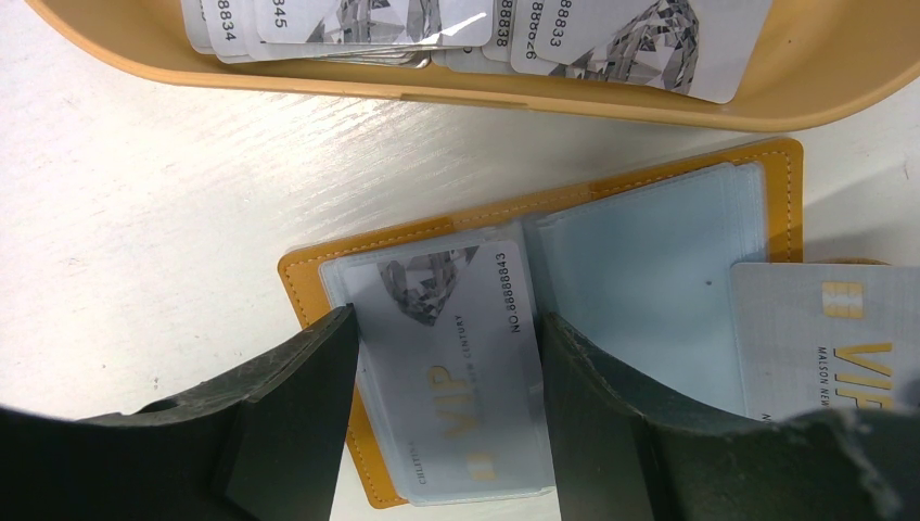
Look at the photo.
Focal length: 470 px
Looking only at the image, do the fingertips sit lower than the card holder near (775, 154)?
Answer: Yes.
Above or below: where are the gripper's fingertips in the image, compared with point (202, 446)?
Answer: Above.
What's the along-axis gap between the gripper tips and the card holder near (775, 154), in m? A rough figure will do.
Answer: 0.03 m.
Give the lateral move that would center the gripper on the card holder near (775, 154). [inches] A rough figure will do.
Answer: Right: 4 in.
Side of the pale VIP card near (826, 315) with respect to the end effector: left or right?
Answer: Right.
